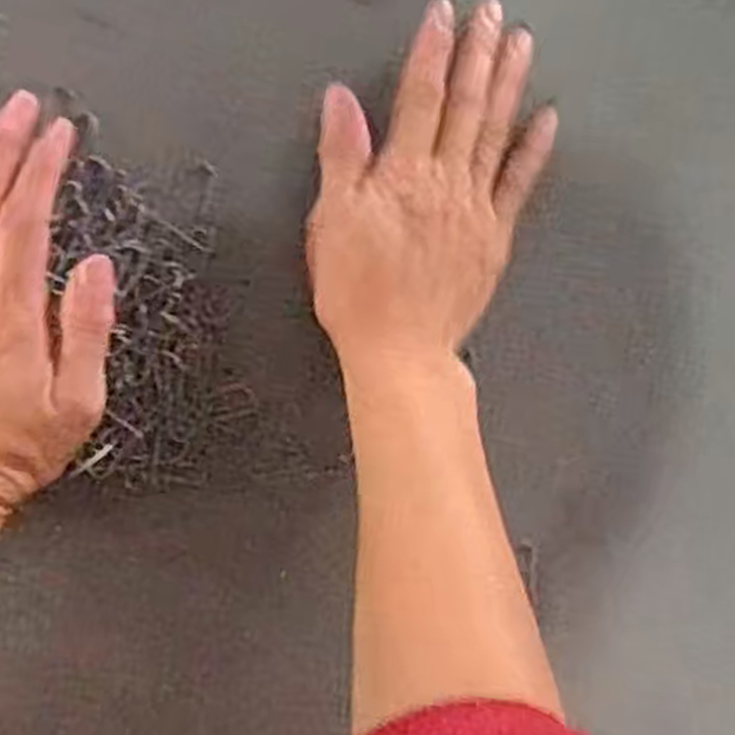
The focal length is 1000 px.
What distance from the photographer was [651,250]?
46.2cm

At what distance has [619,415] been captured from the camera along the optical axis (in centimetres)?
47.0

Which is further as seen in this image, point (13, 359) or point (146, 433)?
point (146, 433)

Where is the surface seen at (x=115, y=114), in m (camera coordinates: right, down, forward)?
(-0.105, -0.106, 0.405)

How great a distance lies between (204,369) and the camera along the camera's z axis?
0.418 m

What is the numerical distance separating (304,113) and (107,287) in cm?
11.3

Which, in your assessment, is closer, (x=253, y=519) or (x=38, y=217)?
(x=38, y=217)

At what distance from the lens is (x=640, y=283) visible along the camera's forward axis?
0.465 meters

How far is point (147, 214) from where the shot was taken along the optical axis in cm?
40.9

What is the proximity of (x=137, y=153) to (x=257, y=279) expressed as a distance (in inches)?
2.86

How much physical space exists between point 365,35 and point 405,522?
8.01 inches

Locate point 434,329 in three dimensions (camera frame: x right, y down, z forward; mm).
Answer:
(26, -15, 392)

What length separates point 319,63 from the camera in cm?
41.1

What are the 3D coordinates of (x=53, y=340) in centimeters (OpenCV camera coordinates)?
(-11.7, -1.0, 36.8)

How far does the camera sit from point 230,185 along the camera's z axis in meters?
0.412

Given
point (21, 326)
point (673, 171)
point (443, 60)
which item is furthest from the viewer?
point (673, 171)

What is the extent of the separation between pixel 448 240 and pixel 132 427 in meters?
0.151

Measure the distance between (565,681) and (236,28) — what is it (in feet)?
1.063

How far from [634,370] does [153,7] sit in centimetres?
27.0

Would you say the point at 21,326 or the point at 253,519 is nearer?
the point at 21,326

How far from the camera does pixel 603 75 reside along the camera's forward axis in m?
0.448

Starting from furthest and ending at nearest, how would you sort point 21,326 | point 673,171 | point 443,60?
point 673,171 → point 443,60 → point 21,326

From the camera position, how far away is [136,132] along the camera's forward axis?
40.7 centimetres
